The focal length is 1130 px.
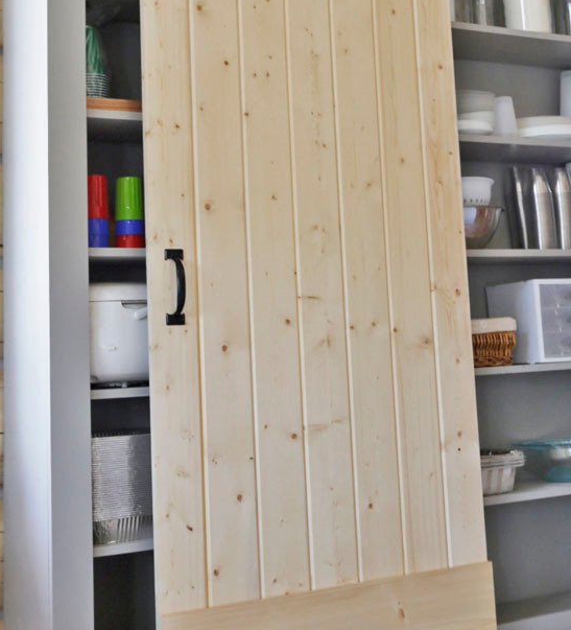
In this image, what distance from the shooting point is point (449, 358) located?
9.00 ft

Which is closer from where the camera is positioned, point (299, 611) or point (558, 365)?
point (299, 611)

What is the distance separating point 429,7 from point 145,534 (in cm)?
145

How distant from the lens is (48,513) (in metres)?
2.36

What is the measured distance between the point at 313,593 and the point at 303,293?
2.16 ft

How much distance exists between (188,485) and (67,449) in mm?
260

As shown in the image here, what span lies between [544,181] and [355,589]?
4.21ft

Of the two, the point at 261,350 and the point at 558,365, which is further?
the point at 558,365

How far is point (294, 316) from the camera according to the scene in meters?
2.56

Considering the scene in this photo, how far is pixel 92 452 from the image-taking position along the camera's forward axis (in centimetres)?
244

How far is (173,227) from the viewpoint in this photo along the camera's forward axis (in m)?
2.44

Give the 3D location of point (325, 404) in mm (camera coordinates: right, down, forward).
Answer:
(90, 202, 2580)

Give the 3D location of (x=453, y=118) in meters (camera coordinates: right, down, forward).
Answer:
(0.42, -0.49, 2.82)

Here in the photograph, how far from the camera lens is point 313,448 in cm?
256

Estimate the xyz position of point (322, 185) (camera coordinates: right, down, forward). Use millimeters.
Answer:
(85, -301, 2618)

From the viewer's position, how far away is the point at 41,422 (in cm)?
241

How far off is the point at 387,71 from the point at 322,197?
384 mm

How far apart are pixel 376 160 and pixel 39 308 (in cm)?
86

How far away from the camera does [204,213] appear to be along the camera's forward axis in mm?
2482

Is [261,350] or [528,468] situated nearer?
[261,350]

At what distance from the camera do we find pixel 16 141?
2574 millimetres
